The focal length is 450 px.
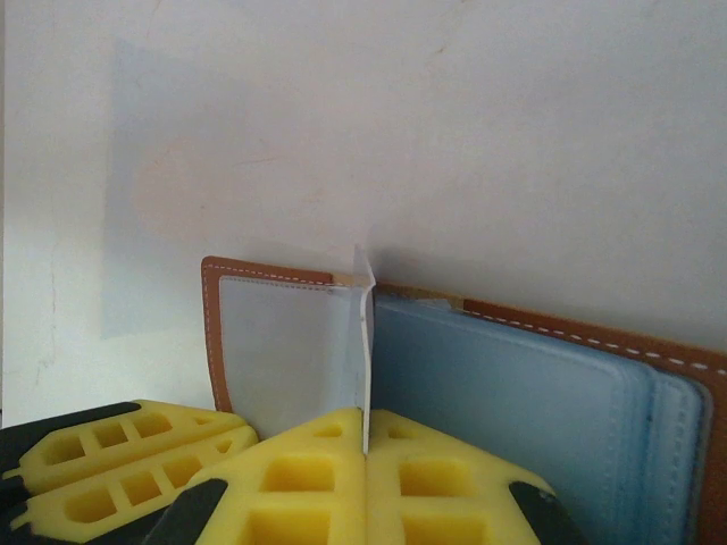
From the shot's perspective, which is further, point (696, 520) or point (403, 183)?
point (403, 183)

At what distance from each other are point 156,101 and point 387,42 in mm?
144

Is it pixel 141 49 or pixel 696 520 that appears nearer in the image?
pixel 696 520

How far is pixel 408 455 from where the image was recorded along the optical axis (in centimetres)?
7.1

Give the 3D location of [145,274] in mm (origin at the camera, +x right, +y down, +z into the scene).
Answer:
(-108, 1, 223)

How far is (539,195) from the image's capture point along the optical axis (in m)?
0.09

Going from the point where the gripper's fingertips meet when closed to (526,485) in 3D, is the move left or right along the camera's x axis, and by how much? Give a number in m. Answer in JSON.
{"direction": "right", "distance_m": 0.022}

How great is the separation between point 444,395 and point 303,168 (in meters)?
0.09

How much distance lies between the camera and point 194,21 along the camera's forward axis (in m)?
0.19

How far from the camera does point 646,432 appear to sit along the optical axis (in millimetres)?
63

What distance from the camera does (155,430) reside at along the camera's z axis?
0.466 feet

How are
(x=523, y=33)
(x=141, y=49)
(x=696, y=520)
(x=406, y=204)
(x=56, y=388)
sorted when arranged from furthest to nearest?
(x=56, y=388), (x=141, y=49), (x=406, y=204), (x=523, y=33), (x=696, y=520)

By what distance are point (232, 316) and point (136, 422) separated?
1.71 inches

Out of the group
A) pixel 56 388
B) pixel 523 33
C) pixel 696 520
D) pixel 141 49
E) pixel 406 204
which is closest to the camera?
pixel 696 520

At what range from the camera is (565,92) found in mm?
87

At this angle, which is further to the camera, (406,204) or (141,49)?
(141,49)

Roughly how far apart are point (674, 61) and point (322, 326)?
3.77 inches

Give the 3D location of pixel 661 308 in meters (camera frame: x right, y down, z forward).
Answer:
(0.052, 0.006, 0.076)

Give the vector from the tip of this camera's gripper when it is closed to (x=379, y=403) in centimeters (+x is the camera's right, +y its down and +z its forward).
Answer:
(0.3, -0.4, 0.6)

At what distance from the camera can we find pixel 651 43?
3.02 inches

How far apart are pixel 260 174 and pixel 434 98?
0.07 m

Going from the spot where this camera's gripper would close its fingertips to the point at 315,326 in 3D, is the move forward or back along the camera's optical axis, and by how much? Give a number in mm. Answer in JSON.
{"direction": "forward", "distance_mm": 33}

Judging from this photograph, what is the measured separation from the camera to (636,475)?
0.06m

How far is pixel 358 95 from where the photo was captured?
0.12 metres

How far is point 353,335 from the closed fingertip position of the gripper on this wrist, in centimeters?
2.6

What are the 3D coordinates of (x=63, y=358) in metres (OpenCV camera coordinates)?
(-0.223, 0.064, 0.330)
